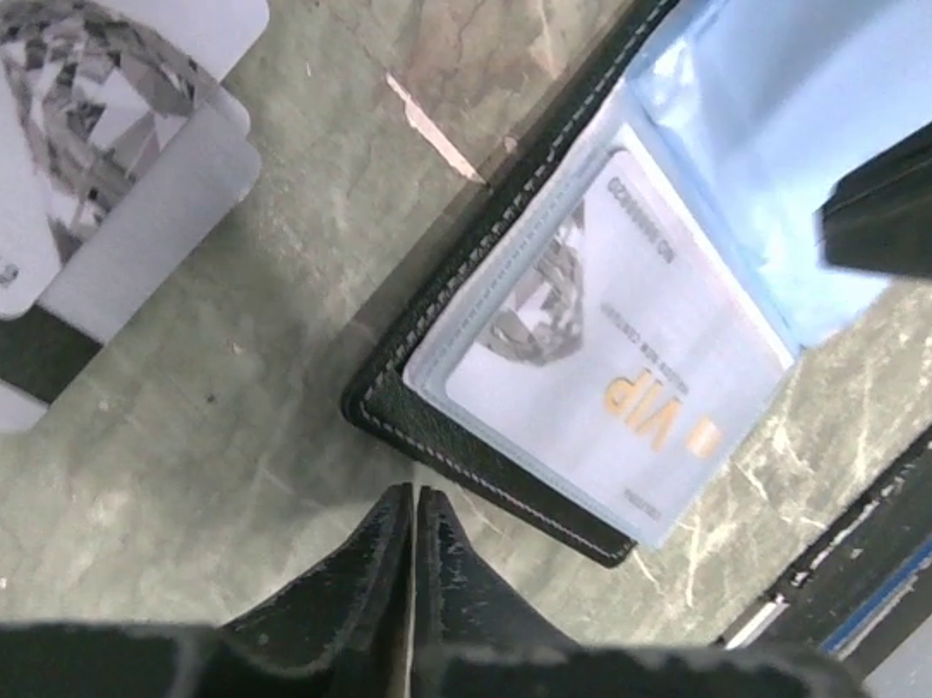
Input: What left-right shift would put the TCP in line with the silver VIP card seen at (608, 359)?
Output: right 1.5 in
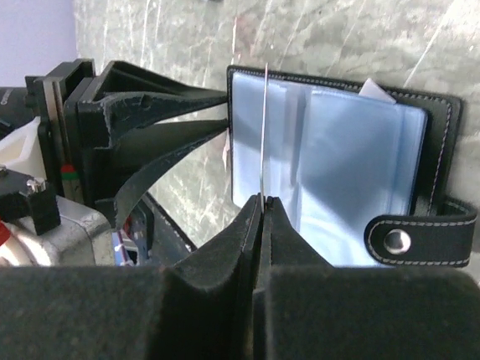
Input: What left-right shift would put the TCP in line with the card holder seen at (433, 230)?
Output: right 2.4 in
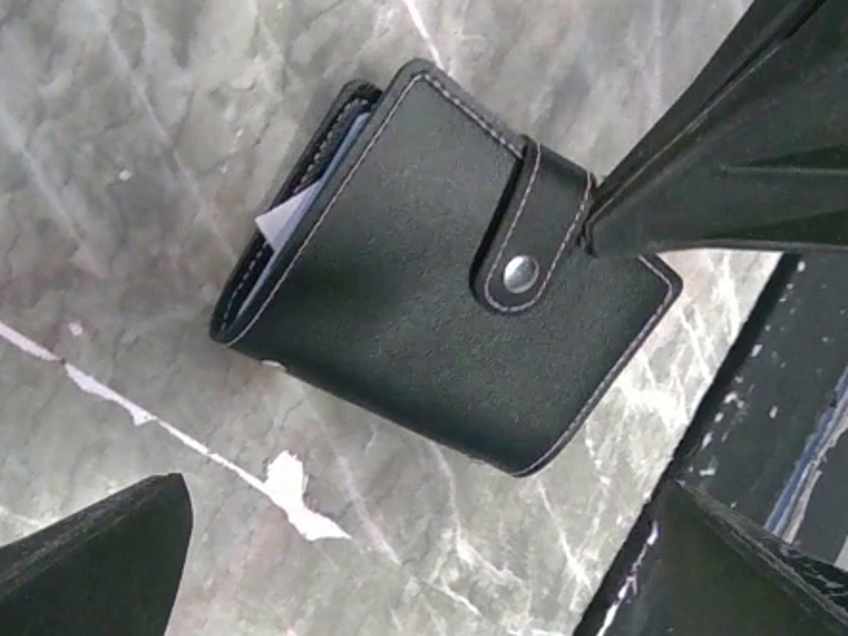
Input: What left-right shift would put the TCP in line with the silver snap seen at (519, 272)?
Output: right 0.9 in
